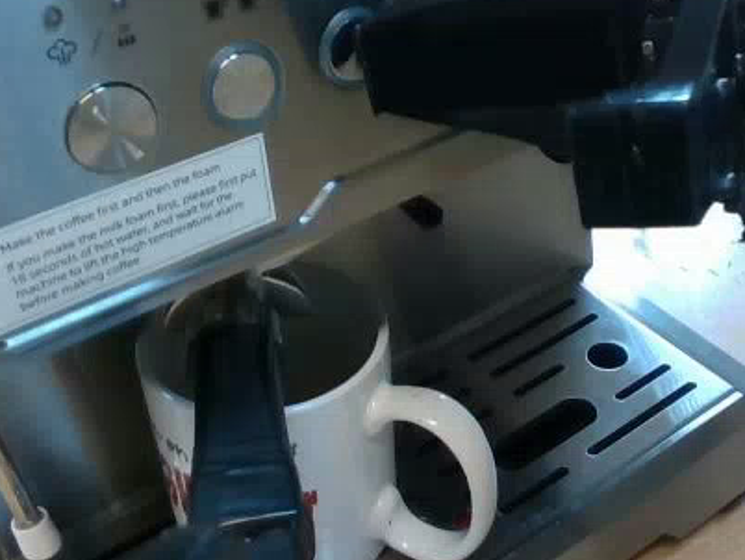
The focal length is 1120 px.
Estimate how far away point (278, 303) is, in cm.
36.5
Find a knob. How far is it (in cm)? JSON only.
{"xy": [113, 125], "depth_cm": 22.8}
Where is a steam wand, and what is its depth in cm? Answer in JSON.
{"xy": [8, 490], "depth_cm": 36.4}
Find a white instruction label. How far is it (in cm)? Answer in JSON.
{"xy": [128, 229], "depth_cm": 24.3}
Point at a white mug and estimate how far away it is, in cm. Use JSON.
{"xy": [332, 425], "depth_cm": 35.5}
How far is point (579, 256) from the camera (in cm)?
55.9
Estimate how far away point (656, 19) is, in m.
0.217
